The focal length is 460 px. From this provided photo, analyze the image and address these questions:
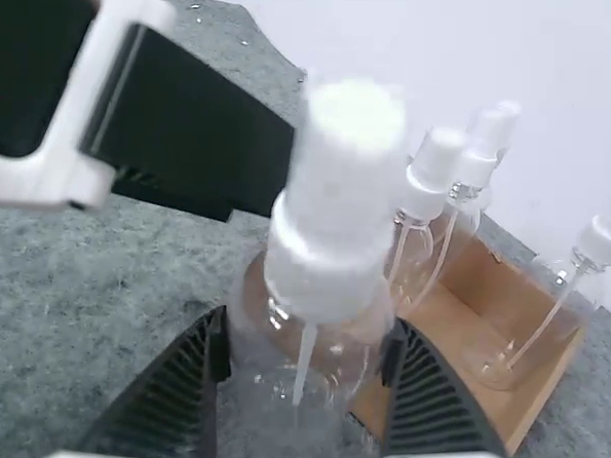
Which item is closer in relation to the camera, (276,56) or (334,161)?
(334,161)

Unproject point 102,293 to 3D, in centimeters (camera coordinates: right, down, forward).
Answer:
(-10.7, 3.4, 24.7)

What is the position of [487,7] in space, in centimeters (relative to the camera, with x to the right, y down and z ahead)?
(17.3, -21.1, 44.0)

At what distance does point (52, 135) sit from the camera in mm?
68

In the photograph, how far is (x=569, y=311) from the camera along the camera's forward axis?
0.270m

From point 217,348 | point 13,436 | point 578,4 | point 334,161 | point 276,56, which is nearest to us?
point 334,161

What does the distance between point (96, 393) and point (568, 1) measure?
1.484 ft

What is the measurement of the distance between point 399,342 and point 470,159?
0.519ft

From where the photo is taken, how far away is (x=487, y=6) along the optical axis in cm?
44.0

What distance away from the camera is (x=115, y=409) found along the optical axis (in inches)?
3.40

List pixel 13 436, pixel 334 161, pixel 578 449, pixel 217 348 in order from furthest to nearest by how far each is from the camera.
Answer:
pixel 578 449
pixel 13 436
pixel 217 348
pixel 334 161

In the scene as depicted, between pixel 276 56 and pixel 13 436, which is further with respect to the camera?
pixel 276 56

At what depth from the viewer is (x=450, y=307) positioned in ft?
1.083

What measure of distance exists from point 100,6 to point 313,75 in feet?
1.845

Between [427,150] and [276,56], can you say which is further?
[276,56]

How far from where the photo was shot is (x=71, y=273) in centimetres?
24.9

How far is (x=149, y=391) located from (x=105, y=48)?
63 millimetres

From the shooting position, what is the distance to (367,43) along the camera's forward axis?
54.4 centimetres

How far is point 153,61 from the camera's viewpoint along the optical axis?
7.3 cm

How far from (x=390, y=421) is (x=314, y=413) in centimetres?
4.2

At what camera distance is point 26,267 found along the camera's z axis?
0.243 m

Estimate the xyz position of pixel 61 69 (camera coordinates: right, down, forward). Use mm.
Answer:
(-35, -23, 67)
